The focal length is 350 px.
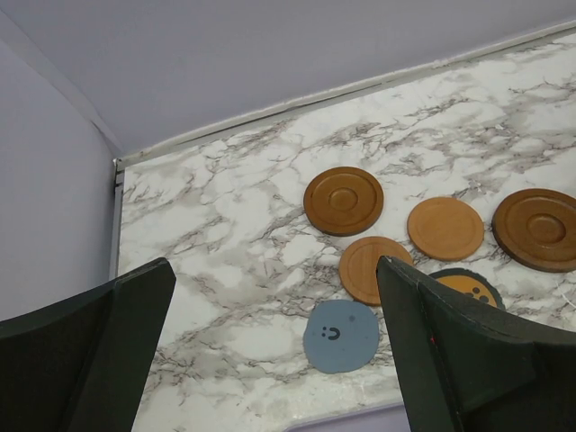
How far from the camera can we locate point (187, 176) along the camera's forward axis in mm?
577

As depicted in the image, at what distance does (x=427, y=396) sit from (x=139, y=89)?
60.1 cm

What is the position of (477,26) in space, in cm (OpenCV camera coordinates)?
(31.3, -32.7, 58.7)

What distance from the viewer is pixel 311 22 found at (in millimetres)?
527

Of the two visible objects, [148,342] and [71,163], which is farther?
[71,163]

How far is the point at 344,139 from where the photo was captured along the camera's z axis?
0.56 m

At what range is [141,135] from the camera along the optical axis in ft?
2.07

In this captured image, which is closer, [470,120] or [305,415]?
[305,415]

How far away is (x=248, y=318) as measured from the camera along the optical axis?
1.428 feet

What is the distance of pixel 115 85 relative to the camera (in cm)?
54.7

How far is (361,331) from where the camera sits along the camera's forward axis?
0.40 meters

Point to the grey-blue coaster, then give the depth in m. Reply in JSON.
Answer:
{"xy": [340, 336], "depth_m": 0.402}

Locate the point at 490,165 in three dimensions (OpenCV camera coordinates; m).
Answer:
(0.273, -0.076, 0.481)

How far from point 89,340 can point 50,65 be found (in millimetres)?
565

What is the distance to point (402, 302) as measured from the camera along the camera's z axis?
117mm

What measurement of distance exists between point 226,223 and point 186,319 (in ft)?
0.47

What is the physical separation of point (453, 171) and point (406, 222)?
0.11 m

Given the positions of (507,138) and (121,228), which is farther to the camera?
(121,228)
